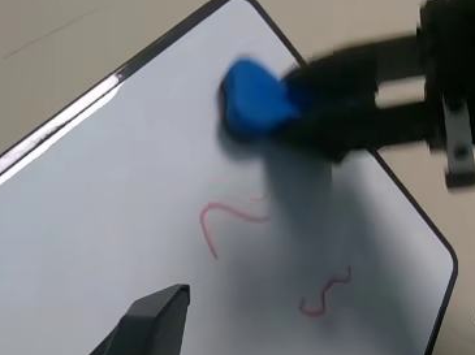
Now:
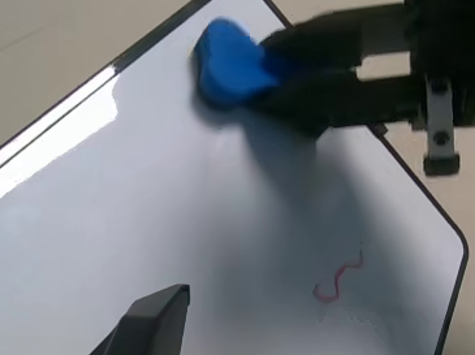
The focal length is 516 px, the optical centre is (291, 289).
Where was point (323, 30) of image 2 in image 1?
moved
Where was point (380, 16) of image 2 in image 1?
moved
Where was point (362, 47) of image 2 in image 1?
moved
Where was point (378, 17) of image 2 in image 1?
moved
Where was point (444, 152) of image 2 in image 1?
moved
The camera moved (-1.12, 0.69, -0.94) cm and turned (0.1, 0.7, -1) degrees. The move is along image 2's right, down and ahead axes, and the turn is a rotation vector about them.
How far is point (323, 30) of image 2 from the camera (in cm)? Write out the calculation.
Same point in image 1: it moved, so can't triangulate
Estimated depth ≈ 24.3 cm
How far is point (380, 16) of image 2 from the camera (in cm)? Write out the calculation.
Same point in image 1: it moved, so can't triangulate
Estimated depth ≈ 23.3 cm
